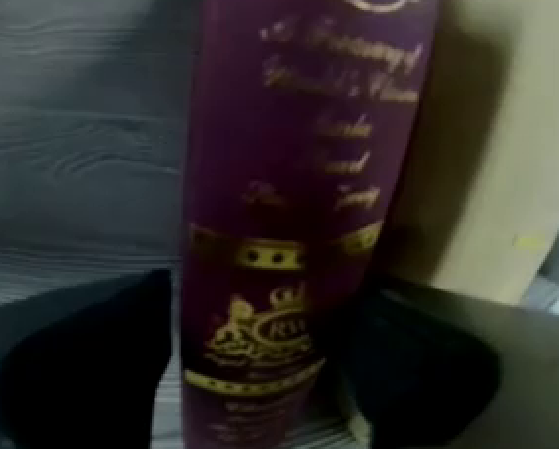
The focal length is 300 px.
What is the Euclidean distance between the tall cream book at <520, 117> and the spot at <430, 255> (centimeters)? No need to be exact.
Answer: 5
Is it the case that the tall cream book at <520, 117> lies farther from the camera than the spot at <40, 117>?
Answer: no
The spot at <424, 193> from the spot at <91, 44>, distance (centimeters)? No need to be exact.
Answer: 19
